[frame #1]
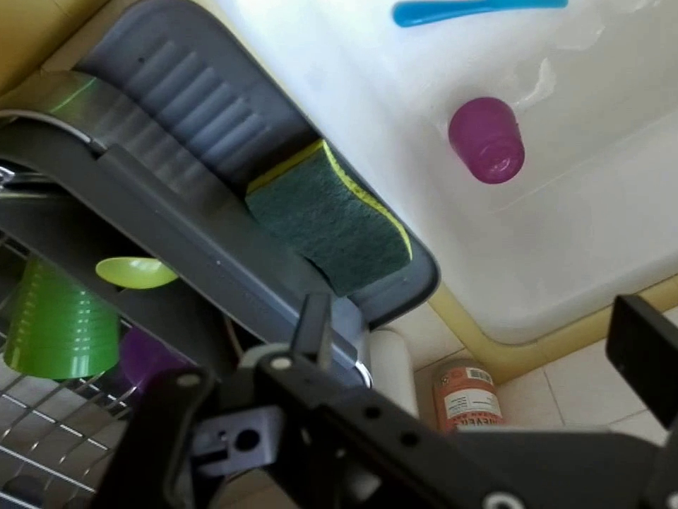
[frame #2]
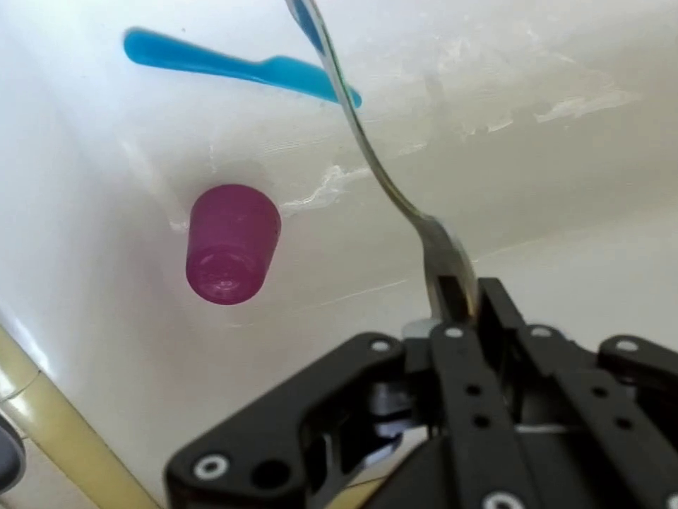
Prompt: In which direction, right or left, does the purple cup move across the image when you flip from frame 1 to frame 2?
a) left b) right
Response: a

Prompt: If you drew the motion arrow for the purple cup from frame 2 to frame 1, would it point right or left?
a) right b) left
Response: a

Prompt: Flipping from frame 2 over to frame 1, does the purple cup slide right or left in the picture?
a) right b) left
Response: a

